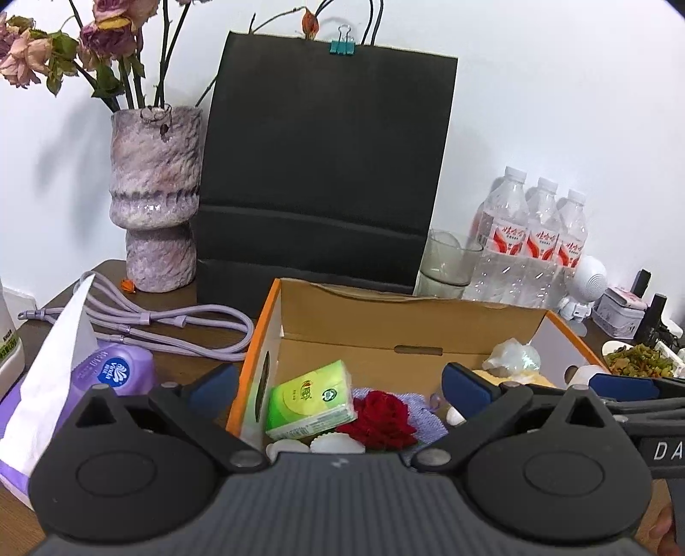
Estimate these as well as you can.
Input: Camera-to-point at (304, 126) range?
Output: Around 11.7 in
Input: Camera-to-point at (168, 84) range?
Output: Around 13.9 in
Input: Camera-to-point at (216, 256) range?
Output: Around 13.6 in
